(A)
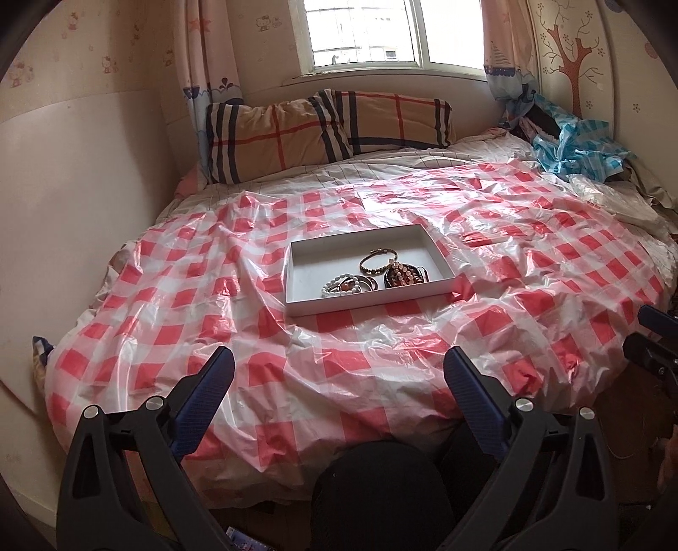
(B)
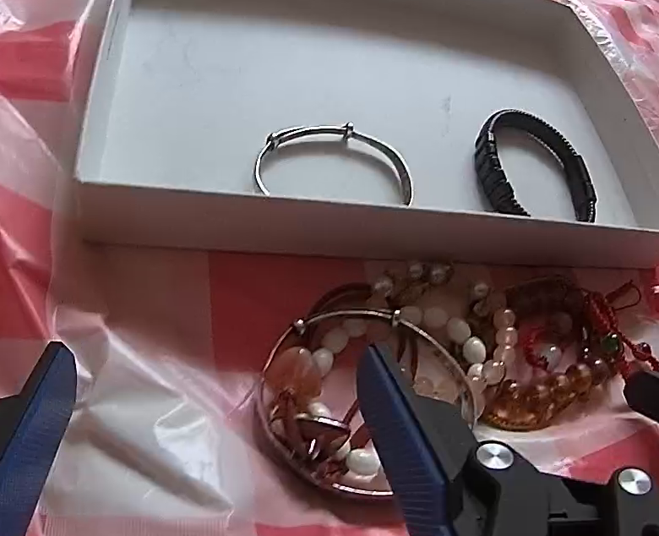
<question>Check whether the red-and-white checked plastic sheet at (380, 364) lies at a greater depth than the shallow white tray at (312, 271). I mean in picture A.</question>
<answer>no</answer>
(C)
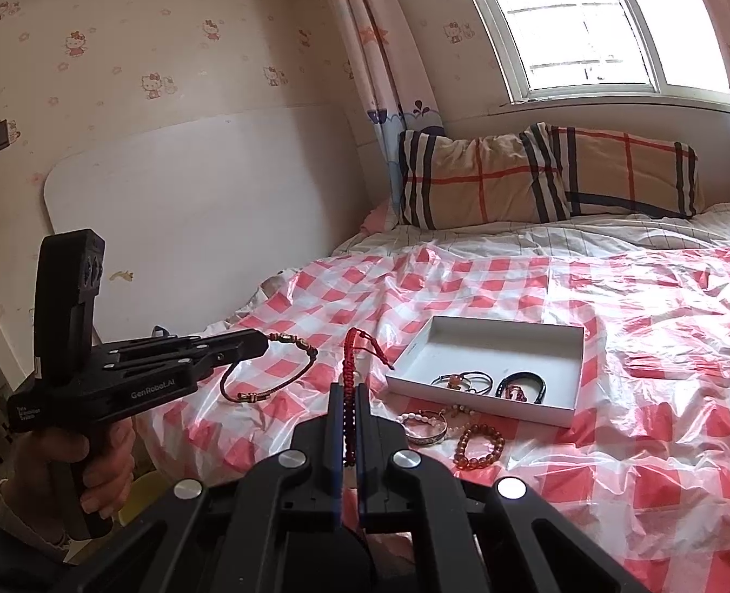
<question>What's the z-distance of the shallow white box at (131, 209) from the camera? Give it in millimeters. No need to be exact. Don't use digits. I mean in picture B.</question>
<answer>one hundred fifty millimetres</answer>
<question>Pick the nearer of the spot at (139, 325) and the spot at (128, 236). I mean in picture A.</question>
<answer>the spot at (139, 325)</answer>
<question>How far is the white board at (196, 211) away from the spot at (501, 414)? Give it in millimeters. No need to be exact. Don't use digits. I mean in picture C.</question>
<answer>nine hundred forty-five millimetres</answer>
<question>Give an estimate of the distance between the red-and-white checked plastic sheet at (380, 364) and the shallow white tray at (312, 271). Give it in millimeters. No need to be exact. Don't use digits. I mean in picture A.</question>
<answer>two hundred sixty-four millimetres</answer>
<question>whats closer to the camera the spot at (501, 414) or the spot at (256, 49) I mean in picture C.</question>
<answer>the spot at (501, 414)</answer>
